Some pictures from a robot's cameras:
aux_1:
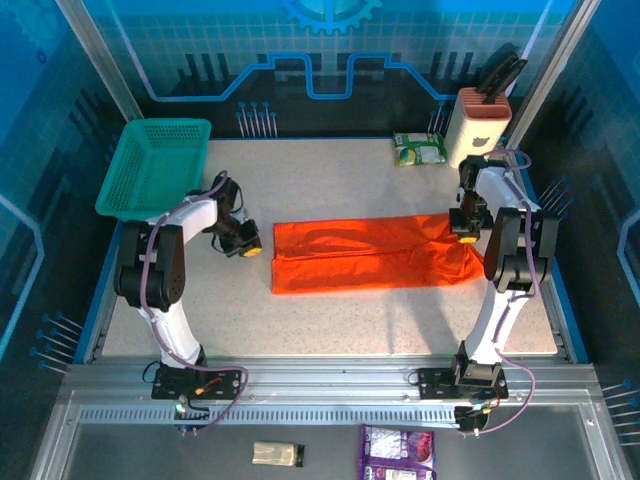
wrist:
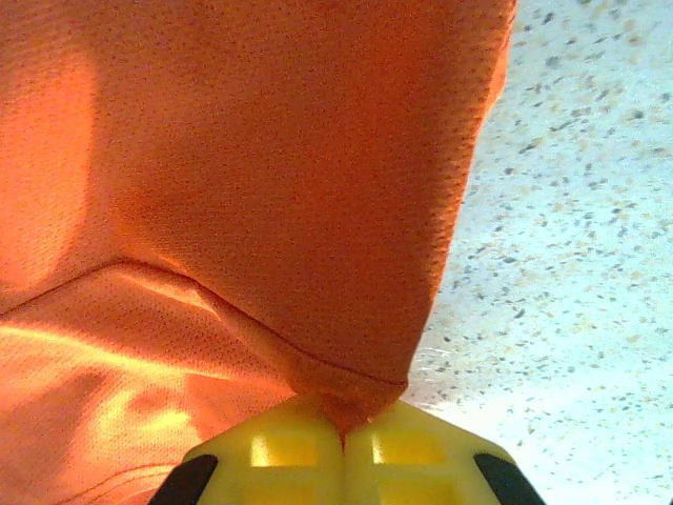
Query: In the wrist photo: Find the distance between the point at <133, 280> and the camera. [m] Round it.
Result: approx. 0.12 m
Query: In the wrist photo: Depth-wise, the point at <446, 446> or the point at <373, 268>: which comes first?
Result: the point at <446, 446>
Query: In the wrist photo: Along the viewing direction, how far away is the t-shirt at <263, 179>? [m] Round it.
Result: approx. 0.11 m
